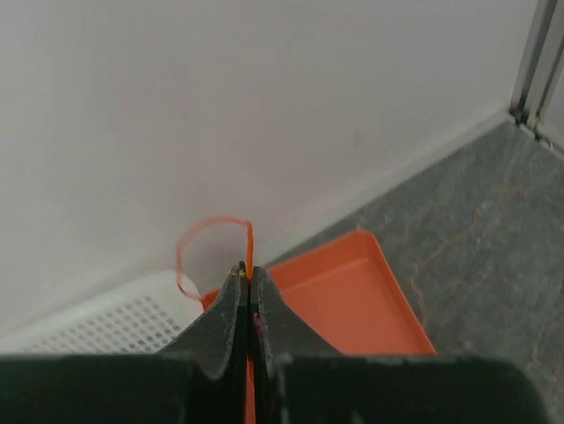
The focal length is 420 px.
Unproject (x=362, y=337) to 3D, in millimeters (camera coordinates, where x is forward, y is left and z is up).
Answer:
(412, -78, -122)

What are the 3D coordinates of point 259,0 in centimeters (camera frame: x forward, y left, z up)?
(28.7, 1.6, 14.3)

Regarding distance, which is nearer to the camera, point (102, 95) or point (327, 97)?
point (102, 95)

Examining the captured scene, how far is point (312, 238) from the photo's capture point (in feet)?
1.587

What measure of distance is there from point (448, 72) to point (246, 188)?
9.07 inches

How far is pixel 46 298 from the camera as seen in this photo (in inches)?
15.71

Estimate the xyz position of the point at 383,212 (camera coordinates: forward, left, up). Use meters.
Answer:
(0.479, -0.113, 0.000)

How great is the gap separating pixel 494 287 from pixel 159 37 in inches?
14.32

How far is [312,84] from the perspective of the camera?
1.184 feet

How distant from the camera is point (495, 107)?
50.8 cm

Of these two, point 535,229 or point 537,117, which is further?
point 537,117

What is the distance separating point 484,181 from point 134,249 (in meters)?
0.376

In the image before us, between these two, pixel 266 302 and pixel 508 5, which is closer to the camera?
pixel 266 302

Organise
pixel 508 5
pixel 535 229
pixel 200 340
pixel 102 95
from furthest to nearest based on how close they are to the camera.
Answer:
1. pixel 535 229
2. pixel 508 5
3. pixel 102 95
4. pixel 200 340

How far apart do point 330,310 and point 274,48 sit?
0.257 meters

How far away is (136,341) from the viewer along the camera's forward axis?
428mm

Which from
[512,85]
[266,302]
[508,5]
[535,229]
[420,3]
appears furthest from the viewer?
[512,85]

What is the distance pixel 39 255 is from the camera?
357 mm

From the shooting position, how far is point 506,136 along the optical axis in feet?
1.609

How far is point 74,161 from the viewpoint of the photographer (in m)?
0.308

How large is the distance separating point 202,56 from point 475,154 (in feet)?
1.105

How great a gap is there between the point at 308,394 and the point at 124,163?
329 mm

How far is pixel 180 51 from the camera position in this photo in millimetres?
286
